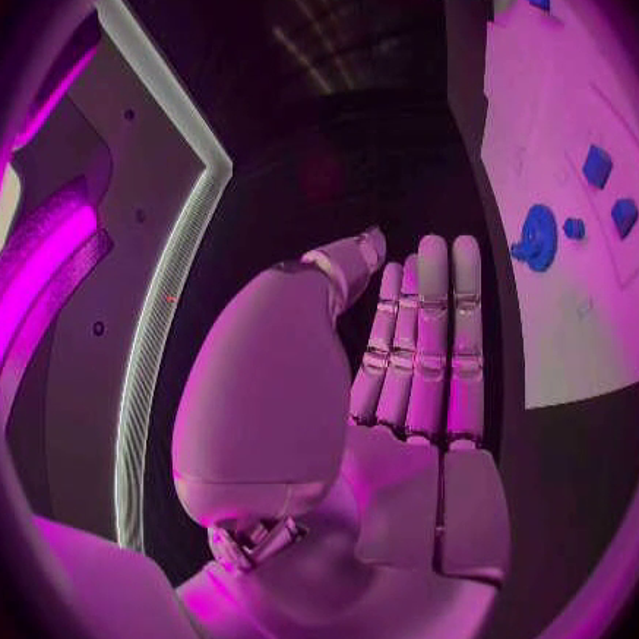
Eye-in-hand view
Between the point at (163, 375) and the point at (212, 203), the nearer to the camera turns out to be the point at (163, 375).
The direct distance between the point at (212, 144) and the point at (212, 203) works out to 0.51 metres.
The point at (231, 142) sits 1.48 metres from the camera.
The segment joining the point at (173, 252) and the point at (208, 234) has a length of 0.29 metres.
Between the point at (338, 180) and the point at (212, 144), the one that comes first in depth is the point at (338, 180).
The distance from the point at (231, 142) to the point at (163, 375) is 1.69 metres.
